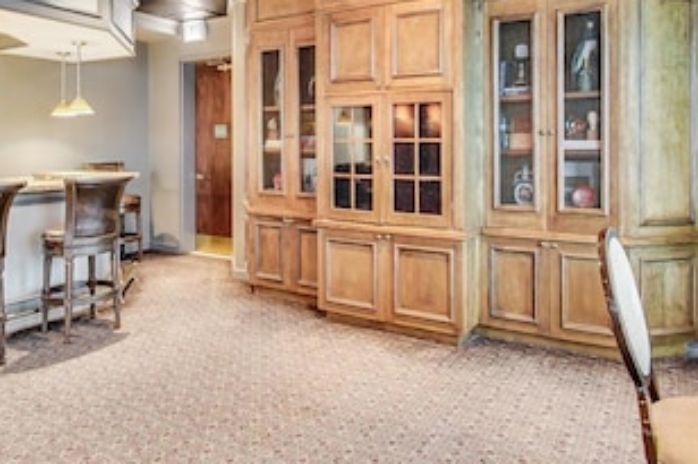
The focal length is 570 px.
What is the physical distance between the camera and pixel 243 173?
5.59m

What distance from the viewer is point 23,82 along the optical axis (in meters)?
6.17

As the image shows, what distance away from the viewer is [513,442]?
2734mm

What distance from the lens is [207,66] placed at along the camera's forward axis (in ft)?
23.6

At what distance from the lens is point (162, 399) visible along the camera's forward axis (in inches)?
125

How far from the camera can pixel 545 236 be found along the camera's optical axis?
12.3 ft

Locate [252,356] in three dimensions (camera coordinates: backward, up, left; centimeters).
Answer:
(-377, -75, 61)

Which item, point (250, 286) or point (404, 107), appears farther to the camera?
point (250, 286)

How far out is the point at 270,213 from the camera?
5056mm

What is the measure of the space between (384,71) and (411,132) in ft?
1.57

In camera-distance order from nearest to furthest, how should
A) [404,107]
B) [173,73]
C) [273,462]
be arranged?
[273,462], [404,107], [173,73]

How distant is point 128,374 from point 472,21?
3.12 meters

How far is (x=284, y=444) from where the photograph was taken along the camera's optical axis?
270 centimetres

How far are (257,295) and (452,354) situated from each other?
2.06 m

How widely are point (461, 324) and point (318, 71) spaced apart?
6.85ft

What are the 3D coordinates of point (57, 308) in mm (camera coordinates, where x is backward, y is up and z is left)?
(-4616, -566, 2293)

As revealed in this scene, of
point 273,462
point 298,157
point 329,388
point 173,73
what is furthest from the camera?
point 173,73

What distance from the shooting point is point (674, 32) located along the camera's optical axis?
11.2 feet

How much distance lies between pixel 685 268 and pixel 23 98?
6.50 metres

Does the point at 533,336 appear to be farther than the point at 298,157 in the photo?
No

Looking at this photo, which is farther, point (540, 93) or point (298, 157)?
point (298, 157)

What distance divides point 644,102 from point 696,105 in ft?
1.22

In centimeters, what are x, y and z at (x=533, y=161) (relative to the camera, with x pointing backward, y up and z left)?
(-378, 49, -122)
